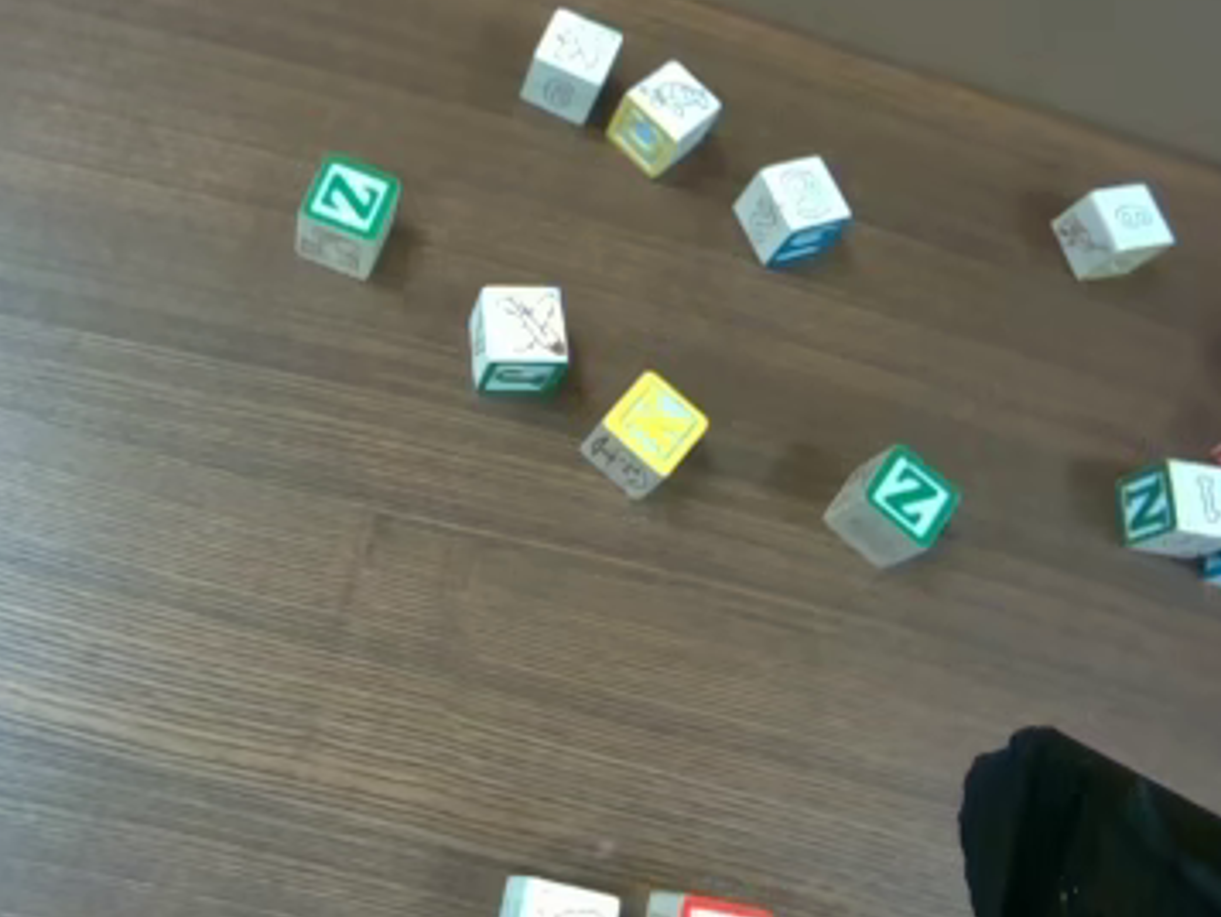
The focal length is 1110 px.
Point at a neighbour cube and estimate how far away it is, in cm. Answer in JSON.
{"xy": [788, 210], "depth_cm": 44.5}
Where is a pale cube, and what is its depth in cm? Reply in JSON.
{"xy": [576, 53], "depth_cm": 45.7}
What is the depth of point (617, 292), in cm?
45.2
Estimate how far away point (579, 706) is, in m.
0.384
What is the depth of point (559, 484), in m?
0.415
